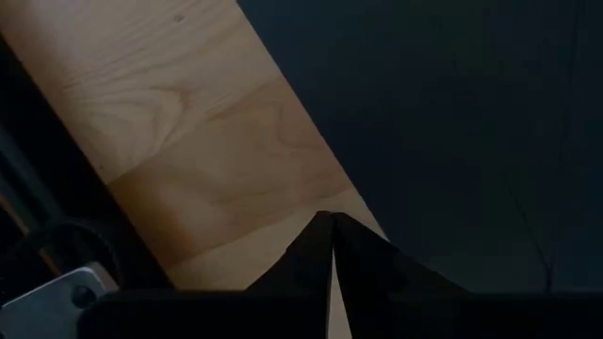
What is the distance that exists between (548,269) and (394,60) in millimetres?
89

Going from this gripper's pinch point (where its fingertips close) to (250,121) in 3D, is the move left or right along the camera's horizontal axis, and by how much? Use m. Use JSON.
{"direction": "left", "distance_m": 0.029}

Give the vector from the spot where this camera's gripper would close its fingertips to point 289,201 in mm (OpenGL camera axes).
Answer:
(-15, 9, -2)

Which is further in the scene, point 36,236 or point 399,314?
point 36,236

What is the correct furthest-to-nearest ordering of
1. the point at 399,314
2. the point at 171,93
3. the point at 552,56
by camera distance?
the point at 171,93
the point at 552,56
the point at 399,314

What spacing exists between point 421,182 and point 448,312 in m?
0.069

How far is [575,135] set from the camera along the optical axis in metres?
0.091

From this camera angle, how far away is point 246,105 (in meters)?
0.103

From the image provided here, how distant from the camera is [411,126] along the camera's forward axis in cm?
9.8

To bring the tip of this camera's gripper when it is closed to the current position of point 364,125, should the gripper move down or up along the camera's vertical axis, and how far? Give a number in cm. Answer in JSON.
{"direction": "up", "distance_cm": 3.4}

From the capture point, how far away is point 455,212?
10.4 centimetres

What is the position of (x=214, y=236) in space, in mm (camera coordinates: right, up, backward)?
(-36, -25, -121)

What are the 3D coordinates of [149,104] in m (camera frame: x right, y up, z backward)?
(-0.056, 0.025, -0.109)

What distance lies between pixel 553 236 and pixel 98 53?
0.169m

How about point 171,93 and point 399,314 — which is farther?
point 171,93

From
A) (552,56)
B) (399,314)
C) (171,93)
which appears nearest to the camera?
(399,314)

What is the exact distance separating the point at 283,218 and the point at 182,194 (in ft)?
0.133

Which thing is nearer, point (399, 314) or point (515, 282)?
point (399, 314)

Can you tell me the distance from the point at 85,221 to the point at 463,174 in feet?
0.434

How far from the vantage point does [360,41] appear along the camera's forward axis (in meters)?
0.092

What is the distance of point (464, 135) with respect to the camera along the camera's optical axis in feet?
0.316

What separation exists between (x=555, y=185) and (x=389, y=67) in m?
0.065

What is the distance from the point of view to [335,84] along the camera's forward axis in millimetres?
97

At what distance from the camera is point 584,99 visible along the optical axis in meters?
0.088

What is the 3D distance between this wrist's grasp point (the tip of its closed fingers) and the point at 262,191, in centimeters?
2.8

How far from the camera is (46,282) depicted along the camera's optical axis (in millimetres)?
117

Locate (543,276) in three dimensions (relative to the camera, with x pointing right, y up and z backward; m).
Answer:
(0.083, -0.036, -0.105)
